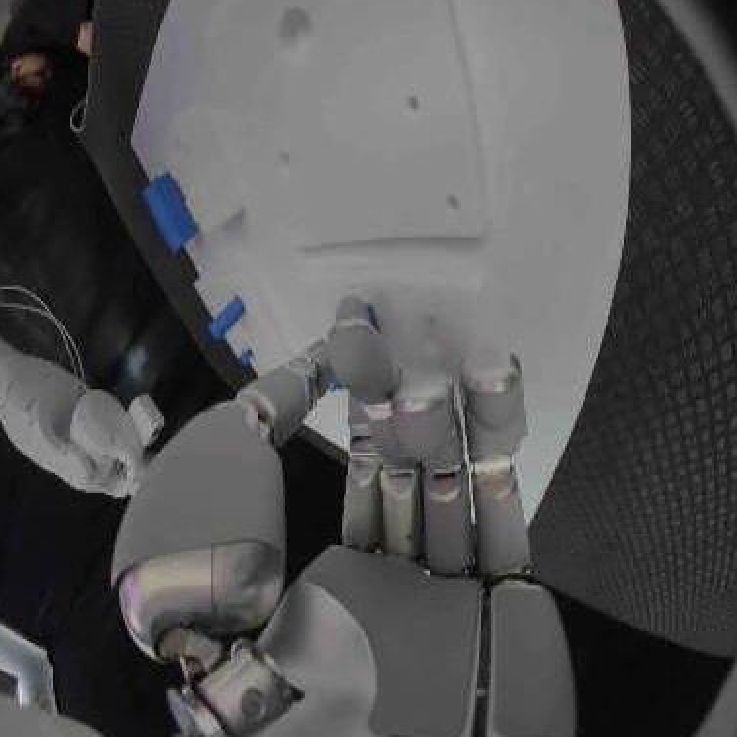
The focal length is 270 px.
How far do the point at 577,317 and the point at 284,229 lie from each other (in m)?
0.16

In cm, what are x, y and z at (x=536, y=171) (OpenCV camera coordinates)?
(5.6, -5.2, 7.2)

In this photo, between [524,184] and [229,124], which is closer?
[524,184]

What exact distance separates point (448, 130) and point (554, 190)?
38 mm

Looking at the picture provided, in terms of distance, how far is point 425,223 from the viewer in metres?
0.10

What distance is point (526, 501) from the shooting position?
6.80 inches

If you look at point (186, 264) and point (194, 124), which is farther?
point (186, 264)

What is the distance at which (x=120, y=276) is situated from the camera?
46.2 cm

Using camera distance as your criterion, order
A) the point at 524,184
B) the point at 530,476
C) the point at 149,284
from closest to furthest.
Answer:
the point at 524,184
the point at 530,476
the point at 149,284

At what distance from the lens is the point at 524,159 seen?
0.07 meters

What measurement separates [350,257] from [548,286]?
0.10 metres

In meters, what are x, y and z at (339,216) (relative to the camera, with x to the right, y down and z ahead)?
(-0.013, -0.059, 0.123)

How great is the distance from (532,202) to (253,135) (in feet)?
0.45

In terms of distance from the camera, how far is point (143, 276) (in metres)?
0.51

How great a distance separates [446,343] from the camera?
0.428 feet

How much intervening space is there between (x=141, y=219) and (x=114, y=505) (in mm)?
1378

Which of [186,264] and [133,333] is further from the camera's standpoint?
[133,333]

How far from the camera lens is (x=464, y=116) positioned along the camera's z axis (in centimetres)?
7.0

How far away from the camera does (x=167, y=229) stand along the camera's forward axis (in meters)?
0.20

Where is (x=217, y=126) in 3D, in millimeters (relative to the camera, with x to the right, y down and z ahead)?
(-91, -127, 129)

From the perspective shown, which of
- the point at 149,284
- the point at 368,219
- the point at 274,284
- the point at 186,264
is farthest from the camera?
the point at 149,284

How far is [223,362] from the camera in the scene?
54.1cm

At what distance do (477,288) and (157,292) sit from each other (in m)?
0.74
